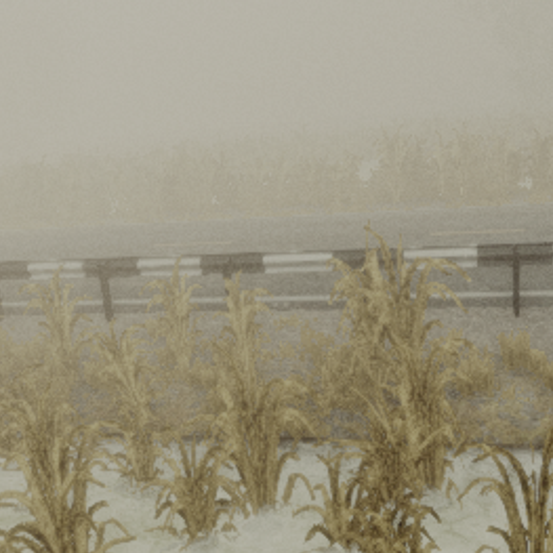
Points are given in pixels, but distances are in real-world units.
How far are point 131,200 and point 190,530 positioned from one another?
1903 cm

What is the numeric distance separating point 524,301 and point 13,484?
6.82 metres

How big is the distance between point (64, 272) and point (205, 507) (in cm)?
635

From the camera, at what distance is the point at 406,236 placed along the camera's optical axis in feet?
43.1

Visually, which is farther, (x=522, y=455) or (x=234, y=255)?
(x=234, y=255)

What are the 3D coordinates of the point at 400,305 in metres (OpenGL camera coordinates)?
(1.16, -0.27, -6.24)

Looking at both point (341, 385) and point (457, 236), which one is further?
point (457, 236)

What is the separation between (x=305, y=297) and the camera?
10.2 meters

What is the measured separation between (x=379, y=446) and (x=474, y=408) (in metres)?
2.00

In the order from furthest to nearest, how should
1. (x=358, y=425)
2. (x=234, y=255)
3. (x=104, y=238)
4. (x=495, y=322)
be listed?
(x=104, y=238) → (x=234, y=255) → (x=495, y=322) → (x=358, y=425)

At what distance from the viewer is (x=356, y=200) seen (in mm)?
18361

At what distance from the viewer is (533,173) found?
738 inches

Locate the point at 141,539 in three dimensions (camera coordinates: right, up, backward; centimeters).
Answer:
(-126, -248, -643)

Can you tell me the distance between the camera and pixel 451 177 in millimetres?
18620

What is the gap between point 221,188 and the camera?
2110cm

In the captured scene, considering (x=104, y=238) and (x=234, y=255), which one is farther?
(x=104, y=238)

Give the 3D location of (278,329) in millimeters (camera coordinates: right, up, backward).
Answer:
(38, -727, -9383)

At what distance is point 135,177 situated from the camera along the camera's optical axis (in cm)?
2341

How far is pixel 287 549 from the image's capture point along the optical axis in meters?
6.06

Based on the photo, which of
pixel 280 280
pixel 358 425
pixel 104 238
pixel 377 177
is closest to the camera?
pixel 358 425

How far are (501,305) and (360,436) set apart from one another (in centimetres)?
368
